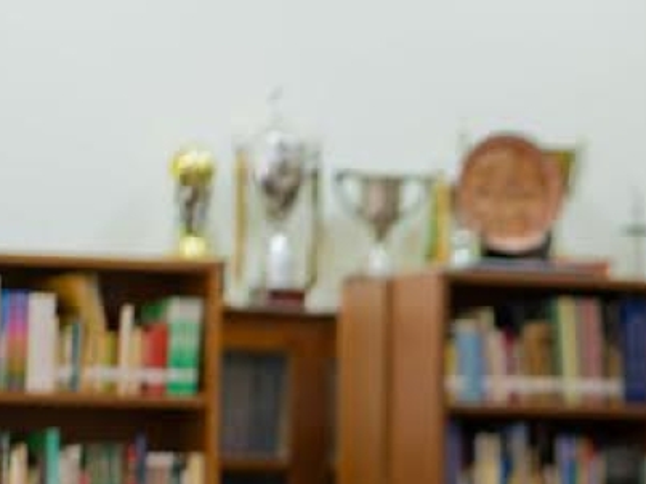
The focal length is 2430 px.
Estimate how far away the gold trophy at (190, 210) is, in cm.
857.0
